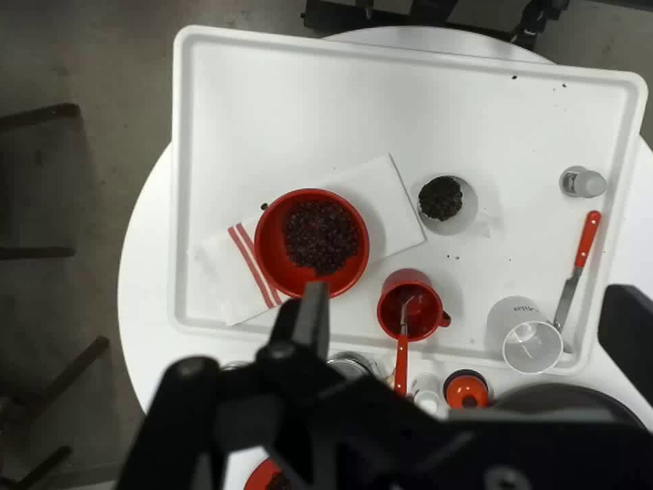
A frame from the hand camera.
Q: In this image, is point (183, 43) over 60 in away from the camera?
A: No.
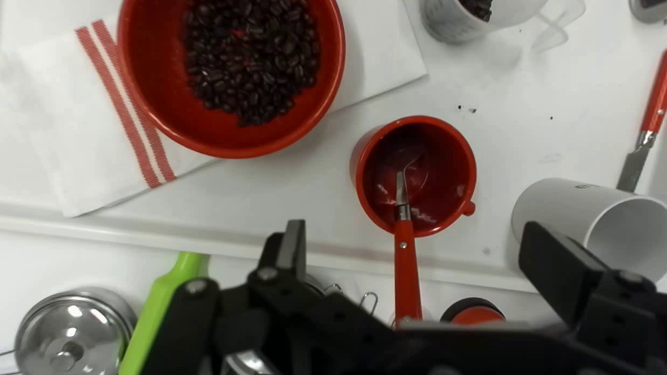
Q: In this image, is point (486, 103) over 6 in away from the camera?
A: Yes.
